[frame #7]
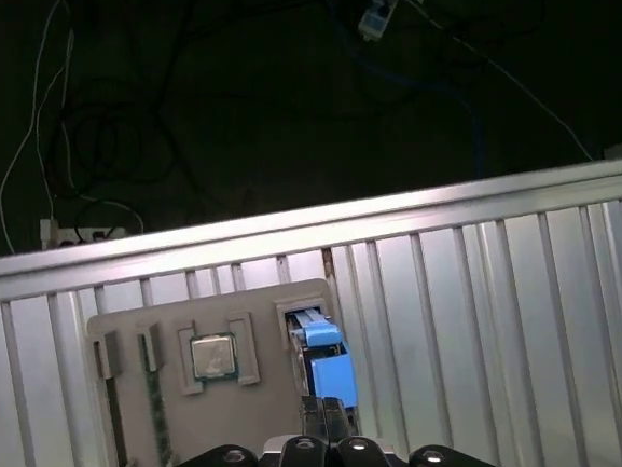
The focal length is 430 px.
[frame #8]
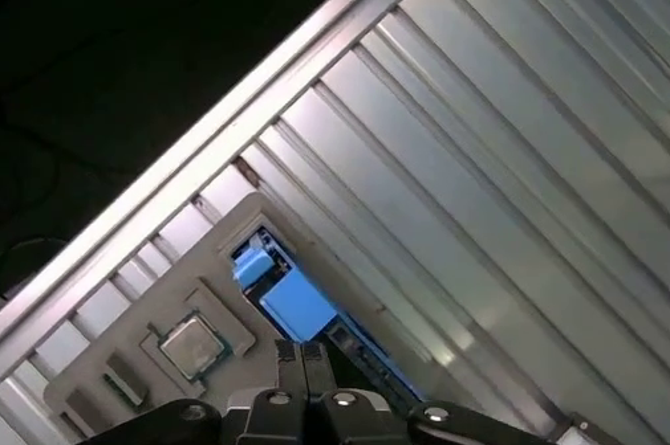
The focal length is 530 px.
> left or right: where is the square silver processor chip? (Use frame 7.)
left
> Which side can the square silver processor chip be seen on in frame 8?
left
